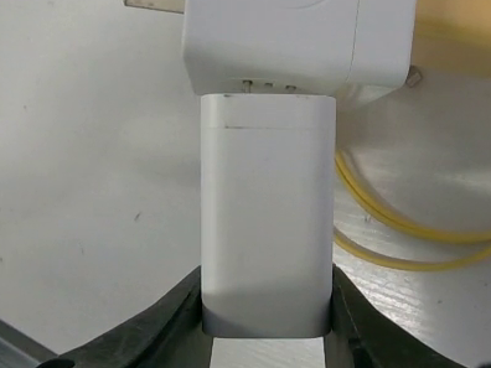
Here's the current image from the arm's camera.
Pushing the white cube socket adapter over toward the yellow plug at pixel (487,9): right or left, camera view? right
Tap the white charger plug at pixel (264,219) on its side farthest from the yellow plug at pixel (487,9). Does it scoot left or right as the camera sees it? right
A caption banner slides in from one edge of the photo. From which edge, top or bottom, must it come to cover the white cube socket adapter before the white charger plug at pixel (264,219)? top
